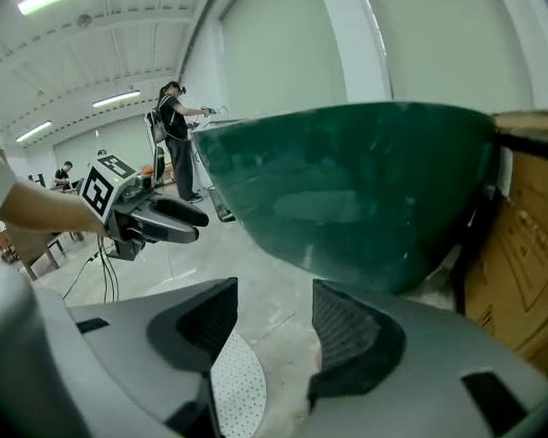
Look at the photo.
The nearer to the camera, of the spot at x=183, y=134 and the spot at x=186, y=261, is the spot at x=186, y=261.
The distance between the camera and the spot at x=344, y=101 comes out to 29.9 in.
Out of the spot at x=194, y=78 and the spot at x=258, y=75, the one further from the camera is the spot at x=194, y=78.
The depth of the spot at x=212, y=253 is 31.7 in.
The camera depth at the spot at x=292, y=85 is 37.3 in.
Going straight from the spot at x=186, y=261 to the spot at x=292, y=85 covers 55.4 in.
